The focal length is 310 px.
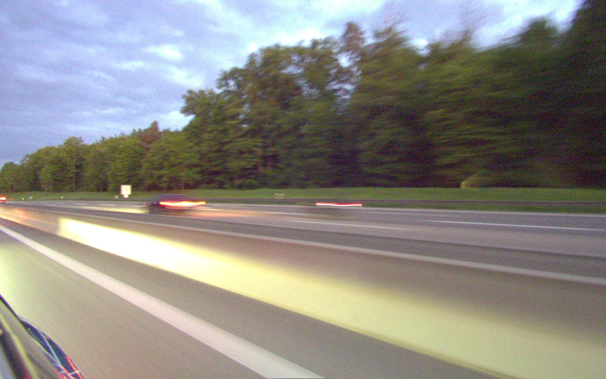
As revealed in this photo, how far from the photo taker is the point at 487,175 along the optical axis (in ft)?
106

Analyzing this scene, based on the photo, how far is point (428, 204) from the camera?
88.0ft

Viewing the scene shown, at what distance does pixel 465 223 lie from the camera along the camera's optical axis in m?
14.2

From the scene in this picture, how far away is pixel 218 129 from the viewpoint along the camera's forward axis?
66293 mm

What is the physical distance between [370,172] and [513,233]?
100 feet

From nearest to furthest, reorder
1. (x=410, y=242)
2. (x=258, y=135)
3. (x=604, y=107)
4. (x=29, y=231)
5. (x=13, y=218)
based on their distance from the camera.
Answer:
(x=410, y=242) < (x=29, y=231) < (x=13, y=218) < (x=604, y=107) < (x=258, y=135)

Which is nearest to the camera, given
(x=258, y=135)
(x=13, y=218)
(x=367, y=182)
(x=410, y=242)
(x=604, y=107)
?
(x=410, y=242)

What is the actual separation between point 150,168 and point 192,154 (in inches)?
412

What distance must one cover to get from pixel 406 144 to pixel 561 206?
21877mm

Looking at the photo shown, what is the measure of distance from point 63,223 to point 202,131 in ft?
229

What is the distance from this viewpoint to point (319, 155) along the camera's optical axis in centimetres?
5485

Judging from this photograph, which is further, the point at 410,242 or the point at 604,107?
the point at 604,107

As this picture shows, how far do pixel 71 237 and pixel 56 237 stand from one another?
1419 mm

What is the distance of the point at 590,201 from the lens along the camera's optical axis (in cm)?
1893

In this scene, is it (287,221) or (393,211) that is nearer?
(287,221)

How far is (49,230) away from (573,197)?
31081 mm

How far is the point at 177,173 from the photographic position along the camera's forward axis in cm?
6217

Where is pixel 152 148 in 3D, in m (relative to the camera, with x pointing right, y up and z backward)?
(-33.47, 8.90, -72.35)

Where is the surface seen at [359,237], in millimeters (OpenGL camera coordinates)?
(1965, -1547, -10180)

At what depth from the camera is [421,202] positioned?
25.5m

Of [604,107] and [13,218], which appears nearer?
[13,218]

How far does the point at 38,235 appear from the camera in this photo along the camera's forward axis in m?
11.9

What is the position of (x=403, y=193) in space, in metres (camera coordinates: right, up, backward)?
(10.83, -0.47, -32.35)
